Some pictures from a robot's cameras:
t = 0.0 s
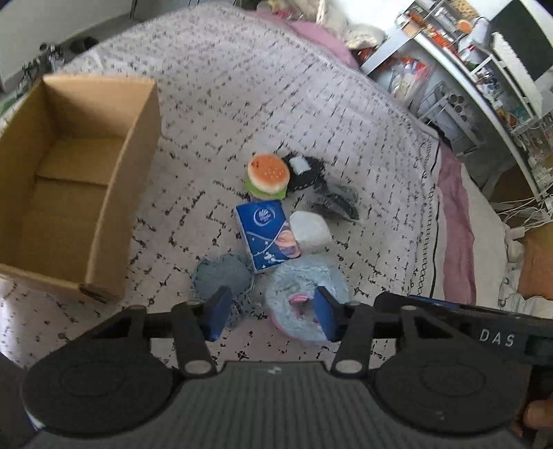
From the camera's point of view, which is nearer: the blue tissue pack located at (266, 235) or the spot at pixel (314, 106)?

The blue tissue pack located at (266, 235).

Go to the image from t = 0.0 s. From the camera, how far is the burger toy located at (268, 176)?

0.277 meters.

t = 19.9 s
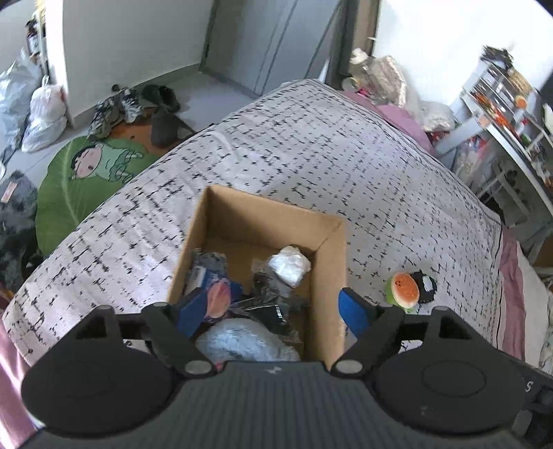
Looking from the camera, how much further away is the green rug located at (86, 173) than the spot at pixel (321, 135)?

0.290 meters.

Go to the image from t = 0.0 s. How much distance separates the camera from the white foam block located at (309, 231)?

0.279 meters.

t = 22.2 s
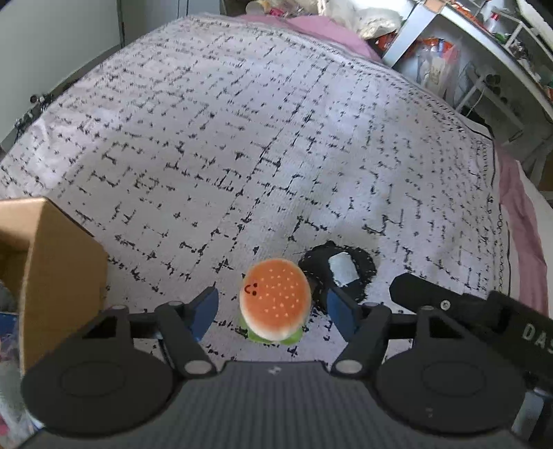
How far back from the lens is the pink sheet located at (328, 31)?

0.483 meters.

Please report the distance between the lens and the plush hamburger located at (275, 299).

0.161 meters.

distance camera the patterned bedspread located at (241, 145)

0.261 meters.

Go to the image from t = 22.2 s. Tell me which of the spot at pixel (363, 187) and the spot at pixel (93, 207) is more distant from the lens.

The spot at pixel (363, 187).

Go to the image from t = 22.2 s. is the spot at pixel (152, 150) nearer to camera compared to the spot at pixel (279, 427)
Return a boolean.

False

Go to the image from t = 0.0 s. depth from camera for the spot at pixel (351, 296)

0.299 meters.

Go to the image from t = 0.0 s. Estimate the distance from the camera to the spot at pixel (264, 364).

0.062 meters.

